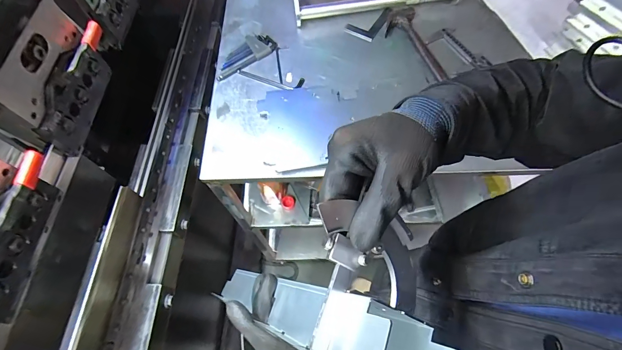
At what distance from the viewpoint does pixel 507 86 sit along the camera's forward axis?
331mm

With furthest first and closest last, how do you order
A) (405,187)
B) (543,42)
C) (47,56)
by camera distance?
(543,42) > (47,56) > (405,187)

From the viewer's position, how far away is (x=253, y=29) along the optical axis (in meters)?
0.855

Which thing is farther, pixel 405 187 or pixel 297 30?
pixel 297 30

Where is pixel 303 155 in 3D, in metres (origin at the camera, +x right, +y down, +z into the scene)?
(-0.015, -0.039, 0.644)

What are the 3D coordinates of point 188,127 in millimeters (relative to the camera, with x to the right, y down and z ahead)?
(-293, -114, 760)

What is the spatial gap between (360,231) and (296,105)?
0.509 meters

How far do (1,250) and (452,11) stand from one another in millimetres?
990

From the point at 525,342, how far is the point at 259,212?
809 millimetres

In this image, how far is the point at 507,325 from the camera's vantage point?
0.867ft

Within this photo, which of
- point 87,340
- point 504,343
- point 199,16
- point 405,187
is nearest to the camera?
point 405,187

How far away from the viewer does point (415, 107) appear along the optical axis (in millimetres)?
263

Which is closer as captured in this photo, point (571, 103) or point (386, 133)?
point (386, 133)

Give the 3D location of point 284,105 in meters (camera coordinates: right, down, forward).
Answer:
(-0.058, -0.152, 0.702)

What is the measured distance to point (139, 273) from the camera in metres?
0.587

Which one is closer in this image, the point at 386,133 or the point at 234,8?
the point at 386,133

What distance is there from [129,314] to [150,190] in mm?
223

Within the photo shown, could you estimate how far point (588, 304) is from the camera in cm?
19.2

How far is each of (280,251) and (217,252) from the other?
10.87 inches

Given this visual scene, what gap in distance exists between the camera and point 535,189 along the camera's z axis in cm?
29.6

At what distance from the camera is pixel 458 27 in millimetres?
795

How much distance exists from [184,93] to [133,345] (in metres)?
0.534

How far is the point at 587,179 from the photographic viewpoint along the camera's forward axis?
252 mm
